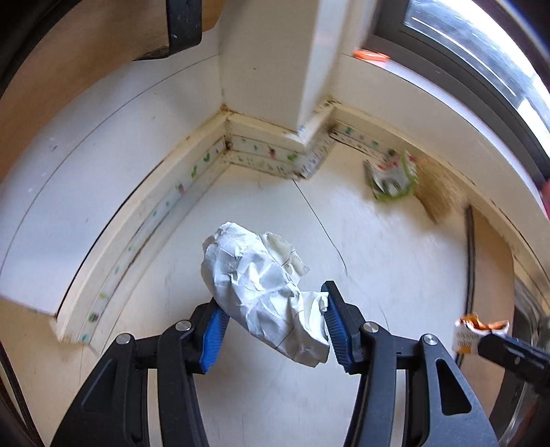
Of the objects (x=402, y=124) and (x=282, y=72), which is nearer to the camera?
(x=282, y=72)

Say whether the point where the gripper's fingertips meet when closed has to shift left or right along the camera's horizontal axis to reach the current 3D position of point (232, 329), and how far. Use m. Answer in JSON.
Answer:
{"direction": "left", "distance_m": 0.029}

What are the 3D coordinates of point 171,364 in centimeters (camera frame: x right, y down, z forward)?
(-3.4, 4.4, 5.5)

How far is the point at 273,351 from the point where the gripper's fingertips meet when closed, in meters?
0.048

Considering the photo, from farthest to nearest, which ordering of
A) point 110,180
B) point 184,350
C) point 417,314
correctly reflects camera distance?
point 417,314 → point 110,180 → point 184,350

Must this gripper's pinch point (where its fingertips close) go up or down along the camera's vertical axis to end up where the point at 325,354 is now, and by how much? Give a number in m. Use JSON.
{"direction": "down", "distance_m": 0.018}

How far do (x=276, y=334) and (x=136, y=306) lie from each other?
4.80 inches

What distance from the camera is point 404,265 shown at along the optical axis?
0.170 metres

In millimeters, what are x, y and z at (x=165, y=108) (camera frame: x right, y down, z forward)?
(-92, -104, 140)

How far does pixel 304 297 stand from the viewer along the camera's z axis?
9.5cm

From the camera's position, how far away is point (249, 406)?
0.366 ft

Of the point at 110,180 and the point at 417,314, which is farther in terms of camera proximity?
the point at 417,314

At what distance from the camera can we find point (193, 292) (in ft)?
0.482

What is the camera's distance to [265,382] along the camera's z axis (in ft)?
0.399

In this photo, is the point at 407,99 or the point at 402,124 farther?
the point at 402,124

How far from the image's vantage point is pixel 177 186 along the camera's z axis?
185mm

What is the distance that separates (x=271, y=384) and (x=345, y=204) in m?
0.166

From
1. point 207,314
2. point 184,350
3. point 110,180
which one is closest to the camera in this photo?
point 184,350

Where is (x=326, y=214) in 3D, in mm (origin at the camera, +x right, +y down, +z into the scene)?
(46, -16, 187)

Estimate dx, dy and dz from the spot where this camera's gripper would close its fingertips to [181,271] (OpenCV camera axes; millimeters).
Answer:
(-72, -4, 22)

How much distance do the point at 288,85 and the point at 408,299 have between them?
0.668ft

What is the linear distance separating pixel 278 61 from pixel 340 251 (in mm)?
158

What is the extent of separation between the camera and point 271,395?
0.117 metres

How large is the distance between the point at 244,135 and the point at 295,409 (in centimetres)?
23.0

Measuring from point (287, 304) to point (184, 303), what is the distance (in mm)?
91

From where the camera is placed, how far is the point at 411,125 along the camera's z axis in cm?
18.9

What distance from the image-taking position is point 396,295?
157 millimetres
